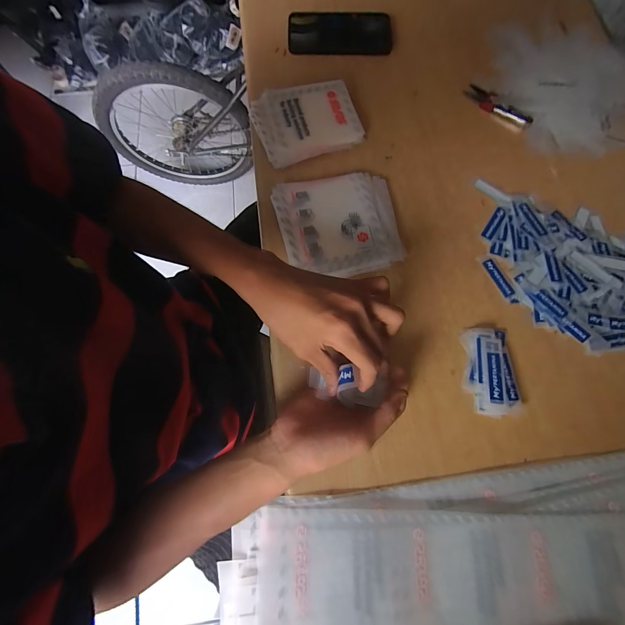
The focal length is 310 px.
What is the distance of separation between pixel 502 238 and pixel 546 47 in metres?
0.346

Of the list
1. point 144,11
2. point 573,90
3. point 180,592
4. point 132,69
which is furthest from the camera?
point 144,11

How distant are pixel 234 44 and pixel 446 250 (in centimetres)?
159.7

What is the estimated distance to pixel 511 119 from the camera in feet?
1.408

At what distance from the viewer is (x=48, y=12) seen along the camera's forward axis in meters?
1.355

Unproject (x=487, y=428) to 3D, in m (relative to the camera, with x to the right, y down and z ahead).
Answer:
(0.182, 0.120, 0.317)

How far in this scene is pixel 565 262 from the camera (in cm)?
36.6

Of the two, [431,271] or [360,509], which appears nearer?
[360,509]

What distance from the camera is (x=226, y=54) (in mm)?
1398

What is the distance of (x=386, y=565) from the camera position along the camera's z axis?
0.278m

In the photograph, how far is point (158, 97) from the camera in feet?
2.941

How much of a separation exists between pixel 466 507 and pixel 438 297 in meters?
0.214

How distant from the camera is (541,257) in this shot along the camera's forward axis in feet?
1.213

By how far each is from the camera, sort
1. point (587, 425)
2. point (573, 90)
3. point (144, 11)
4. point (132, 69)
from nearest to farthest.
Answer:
point (587, 425), point (573, 90), point (132, 69), point (144, 11)

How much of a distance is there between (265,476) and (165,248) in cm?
23.5

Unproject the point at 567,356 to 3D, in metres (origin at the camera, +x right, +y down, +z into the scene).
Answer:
(0.281, 0.049, 0.338)

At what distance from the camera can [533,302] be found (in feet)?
1.162

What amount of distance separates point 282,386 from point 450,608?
0.811 ft

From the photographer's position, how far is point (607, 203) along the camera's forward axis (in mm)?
400

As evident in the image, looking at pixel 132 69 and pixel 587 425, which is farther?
pixel 132 69

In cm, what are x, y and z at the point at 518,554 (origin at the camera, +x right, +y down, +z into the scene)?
(18.8, 22.1, 27.9)

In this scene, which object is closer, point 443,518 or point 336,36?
point 443,518

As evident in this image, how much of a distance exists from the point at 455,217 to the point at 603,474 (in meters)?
0.315
